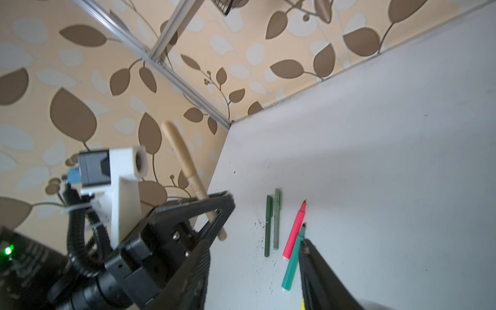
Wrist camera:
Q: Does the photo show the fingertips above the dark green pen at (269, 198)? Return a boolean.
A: false
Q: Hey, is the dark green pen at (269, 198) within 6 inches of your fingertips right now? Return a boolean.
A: false
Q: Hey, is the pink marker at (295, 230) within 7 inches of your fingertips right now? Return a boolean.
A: false
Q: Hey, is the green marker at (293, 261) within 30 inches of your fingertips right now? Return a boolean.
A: true
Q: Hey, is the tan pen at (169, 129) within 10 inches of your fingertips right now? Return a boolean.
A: true
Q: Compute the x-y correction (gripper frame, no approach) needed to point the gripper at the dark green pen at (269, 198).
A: 1.8 inches right; 9.0 inches down
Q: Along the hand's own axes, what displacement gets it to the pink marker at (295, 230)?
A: 3.6 inches right; 8.8 inches down; 7.8 inches forward
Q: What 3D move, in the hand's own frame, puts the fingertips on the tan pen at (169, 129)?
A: 3.3 inches left; 1.0 inches up; 4.2 inches forward
